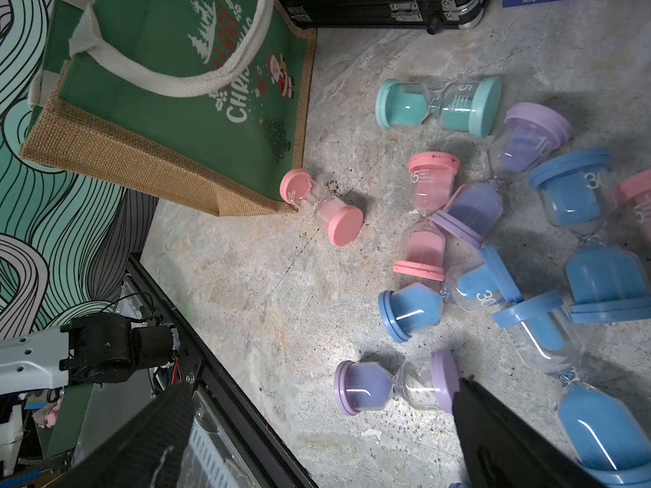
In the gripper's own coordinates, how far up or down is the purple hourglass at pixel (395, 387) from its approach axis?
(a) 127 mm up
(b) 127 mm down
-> b
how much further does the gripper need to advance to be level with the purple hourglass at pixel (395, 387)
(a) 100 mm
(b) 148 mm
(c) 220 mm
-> a
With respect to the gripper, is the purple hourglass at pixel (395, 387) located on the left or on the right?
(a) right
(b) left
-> a
